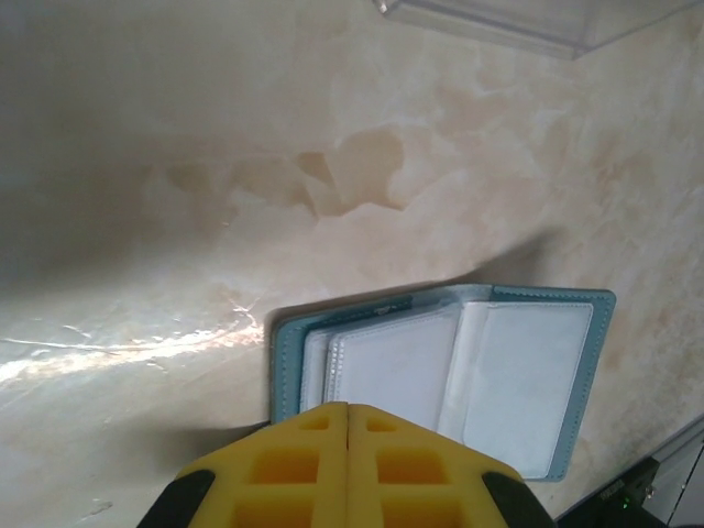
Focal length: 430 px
What depth does the camera see the spot at (257, 474) at? The spot at (257, 474) sits about 0.070 m away.
depth of the spot at (631, 463) 0.438 m from the camera.
Determine the additional camera distance of the spot at (393, 151) over the spot at (78, 372). Close to 0.032 m.
i need the depth for the spot at (85, 42) About 0.091 m from the camera.
